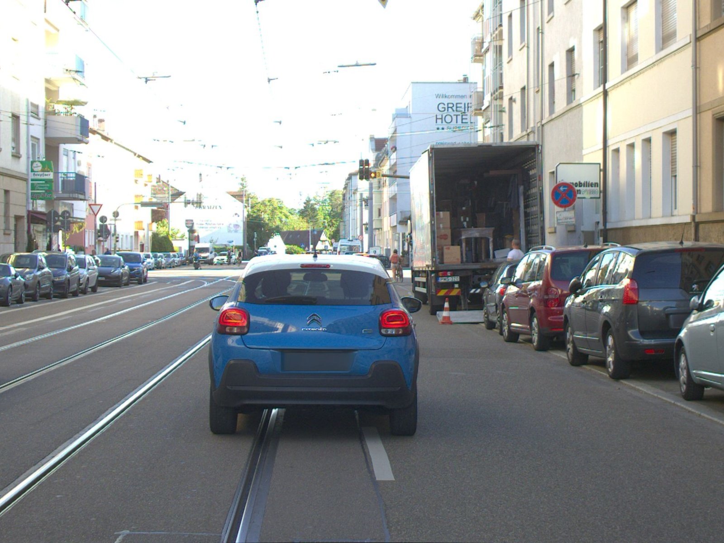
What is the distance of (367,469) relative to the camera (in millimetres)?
10768

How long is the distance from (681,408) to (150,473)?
6.58 m

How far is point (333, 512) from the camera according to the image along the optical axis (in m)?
9.04

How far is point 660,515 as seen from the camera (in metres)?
9.04

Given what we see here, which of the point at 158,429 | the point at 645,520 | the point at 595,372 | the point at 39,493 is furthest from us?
the point at 595,372

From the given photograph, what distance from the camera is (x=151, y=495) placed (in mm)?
9356

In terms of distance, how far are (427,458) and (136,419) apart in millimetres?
3471

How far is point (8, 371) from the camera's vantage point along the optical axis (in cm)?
1898

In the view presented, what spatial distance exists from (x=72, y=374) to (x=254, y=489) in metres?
9.14

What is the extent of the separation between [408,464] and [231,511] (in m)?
2.34

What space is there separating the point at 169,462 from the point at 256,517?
2.32 meters

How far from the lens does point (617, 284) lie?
19.2 metres

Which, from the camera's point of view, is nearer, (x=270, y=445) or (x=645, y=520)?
(x=645, y=520)

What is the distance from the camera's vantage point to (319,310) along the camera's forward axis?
11913 mm

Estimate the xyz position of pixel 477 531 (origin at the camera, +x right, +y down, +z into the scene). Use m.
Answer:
(0.62, 1.40, 8.40)

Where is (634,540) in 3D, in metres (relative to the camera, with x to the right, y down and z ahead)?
(1.46, 1.43, 8.31)

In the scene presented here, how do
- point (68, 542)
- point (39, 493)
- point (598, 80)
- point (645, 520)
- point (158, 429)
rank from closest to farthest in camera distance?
point (68, 542) < point (645, 520) < point (39, 493) < point (158, 429) < point (598, 80)

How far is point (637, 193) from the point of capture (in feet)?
122

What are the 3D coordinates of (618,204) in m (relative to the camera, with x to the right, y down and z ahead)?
(6.46, -1.67, 39.08)

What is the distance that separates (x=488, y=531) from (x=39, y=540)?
2387 millimetres

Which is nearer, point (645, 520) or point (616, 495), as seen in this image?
point (645, 520)

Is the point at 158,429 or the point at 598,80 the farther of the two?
the point at 598,80

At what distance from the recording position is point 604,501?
9426 mm
